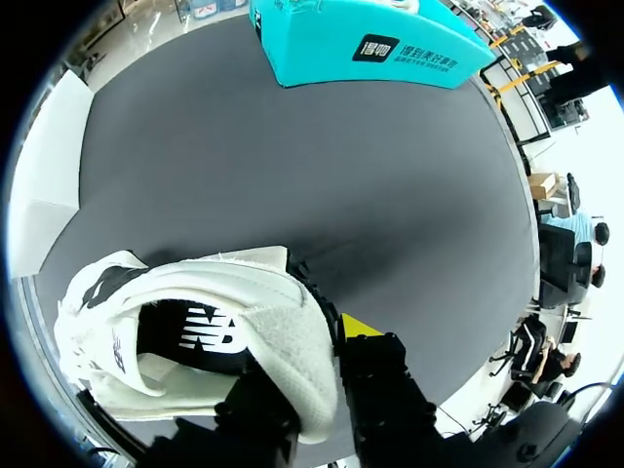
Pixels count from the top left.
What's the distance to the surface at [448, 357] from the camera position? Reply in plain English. The camera depth at the surface at [448, 357] is 29.6 cm.
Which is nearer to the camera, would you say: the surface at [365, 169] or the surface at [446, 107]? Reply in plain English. From the camera's viewpoint, the closer of the surface at [365, 169] and the surface at [446, 107] is the surface at [365, 169].
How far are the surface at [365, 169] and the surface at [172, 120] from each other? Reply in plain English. A string stretched from the surface at [365, 169] to the surface at [172, 120] would measure 28.6 cm.
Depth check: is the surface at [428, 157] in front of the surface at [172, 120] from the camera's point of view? no
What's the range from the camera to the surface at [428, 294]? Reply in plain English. The depth of the surface at [428, 294] is 27.7 cm.
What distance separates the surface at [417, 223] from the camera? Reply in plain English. The camera sees the surface at [417, 223] at a depth of 27.2 cm.
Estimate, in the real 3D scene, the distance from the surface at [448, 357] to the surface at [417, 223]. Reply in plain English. distance from the surface at [448, 357] to the surface at [417, 223] is roughly 27.1 cm
